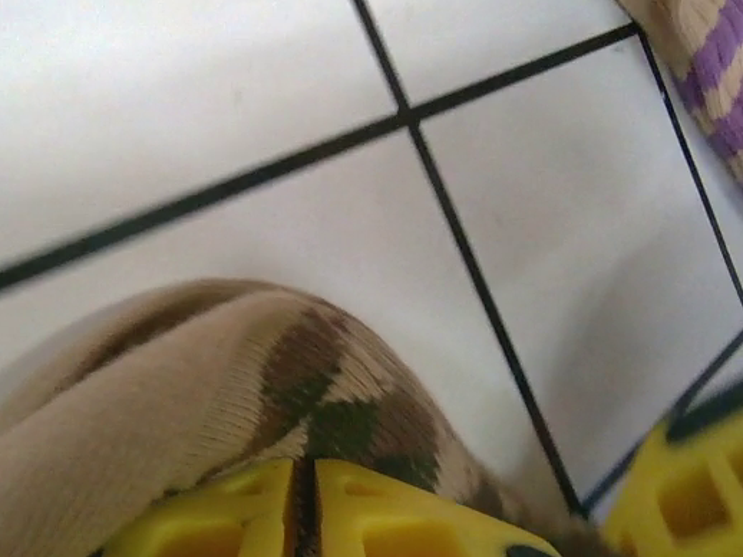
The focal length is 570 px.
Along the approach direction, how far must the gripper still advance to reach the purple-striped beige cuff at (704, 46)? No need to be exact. 4 inches
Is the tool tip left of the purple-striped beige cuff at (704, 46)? yep
